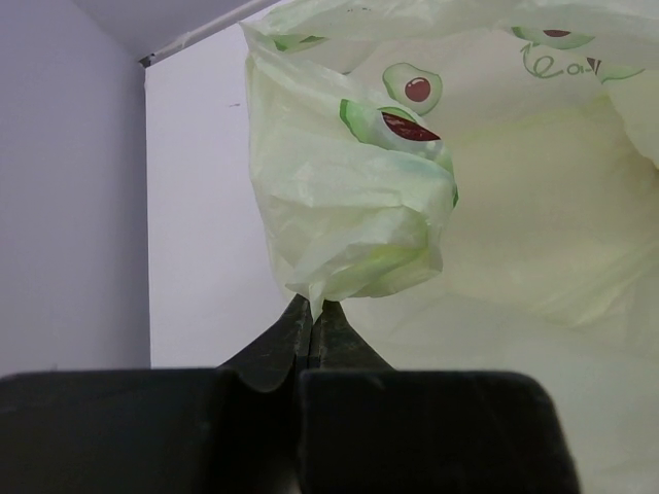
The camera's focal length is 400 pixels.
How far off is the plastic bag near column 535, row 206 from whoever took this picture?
Approx. 309mm

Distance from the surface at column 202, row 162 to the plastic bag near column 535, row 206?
Approx. 345mm

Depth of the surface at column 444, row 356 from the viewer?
Approx. 307mm

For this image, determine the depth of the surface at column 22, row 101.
Approx. 391mm

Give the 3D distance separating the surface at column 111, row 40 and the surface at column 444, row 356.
Approx. 591mm

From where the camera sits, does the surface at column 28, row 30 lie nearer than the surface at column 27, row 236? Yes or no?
No

